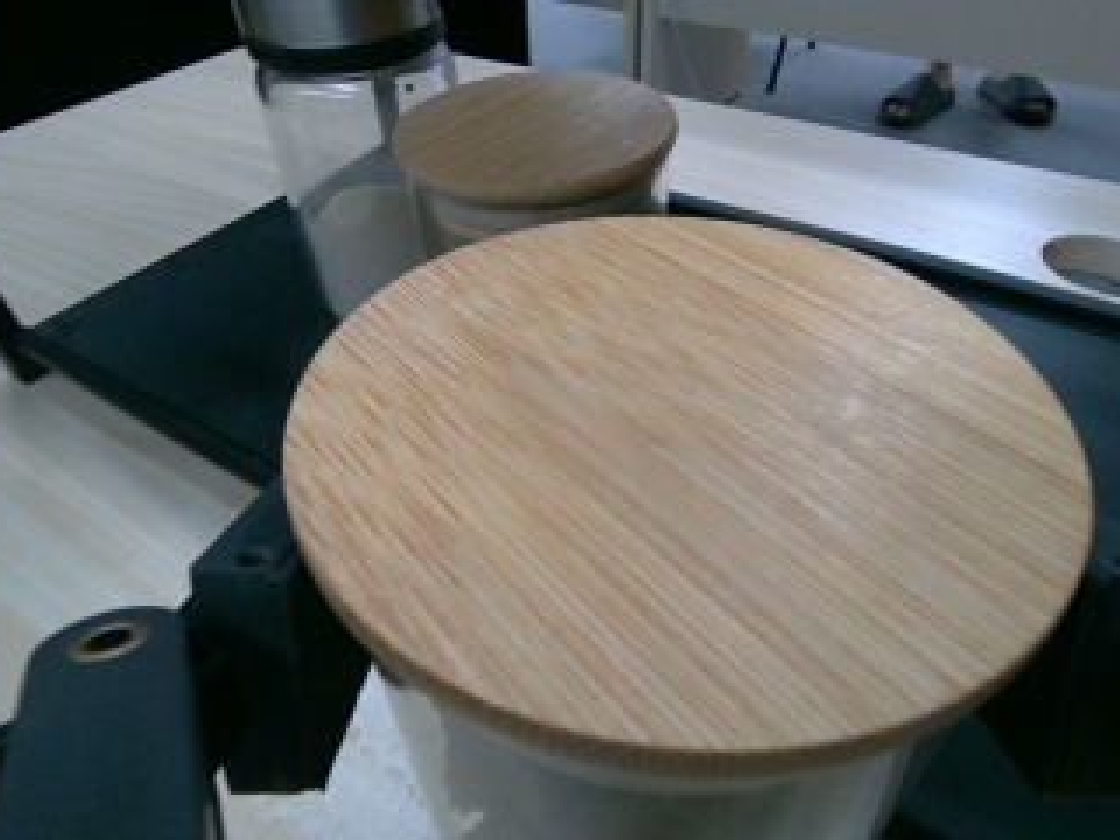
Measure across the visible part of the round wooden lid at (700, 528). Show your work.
True size ≈ 7.0 cm
Edges: (292, 528), (1090, 528)
Apparent size = 1090 - 292 = 798 px
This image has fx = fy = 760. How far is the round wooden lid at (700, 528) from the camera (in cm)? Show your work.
Distance from the camera = focal length * true size / apparent size = 760 * 7.0 / 798 = 6.7 cm
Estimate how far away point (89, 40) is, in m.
0.828
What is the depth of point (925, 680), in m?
0.056
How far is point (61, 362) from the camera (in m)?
0.272
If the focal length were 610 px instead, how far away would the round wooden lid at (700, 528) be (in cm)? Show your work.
Distance from the camera = focal length * true size / apparent size = 610 * 7.0 / 798 = 5.4 cm
